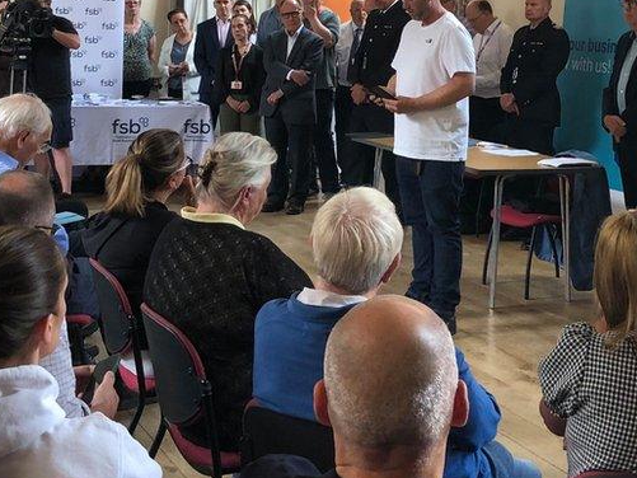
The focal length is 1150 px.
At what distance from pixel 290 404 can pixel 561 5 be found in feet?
24.1

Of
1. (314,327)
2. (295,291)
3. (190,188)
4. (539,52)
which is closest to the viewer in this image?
(314,327)

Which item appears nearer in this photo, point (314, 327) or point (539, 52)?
point (314, 327)

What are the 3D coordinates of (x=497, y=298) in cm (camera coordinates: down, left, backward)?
(32, -98, -631)

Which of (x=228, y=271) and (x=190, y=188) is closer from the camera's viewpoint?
(x=228, y=271)

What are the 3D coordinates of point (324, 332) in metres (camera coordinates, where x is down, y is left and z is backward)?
(0.19, -0.01, -2.32)

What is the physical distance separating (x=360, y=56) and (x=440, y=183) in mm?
3253

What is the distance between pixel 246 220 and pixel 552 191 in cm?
365

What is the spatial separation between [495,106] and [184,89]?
354cm

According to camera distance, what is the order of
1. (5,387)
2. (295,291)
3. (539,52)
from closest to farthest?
(5,387) → (295,291) → (539,52)

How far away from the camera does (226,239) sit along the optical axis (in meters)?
2.96

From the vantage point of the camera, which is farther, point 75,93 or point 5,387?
point 75,93

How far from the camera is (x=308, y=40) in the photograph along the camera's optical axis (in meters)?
8.84

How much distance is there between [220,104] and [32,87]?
203 cm

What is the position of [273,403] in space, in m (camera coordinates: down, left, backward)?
(0.34, 0.09, -2.36)

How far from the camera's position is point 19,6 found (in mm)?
7705

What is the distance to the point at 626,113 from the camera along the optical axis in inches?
262

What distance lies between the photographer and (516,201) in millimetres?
6517

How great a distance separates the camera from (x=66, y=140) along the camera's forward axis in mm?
8276

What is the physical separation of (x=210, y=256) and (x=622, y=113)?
4347mm

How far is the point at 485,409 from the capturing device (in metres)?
2.20

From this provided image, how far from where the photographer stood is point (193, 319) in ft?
9.61

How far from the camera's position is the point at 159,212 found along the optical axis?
3.70 m
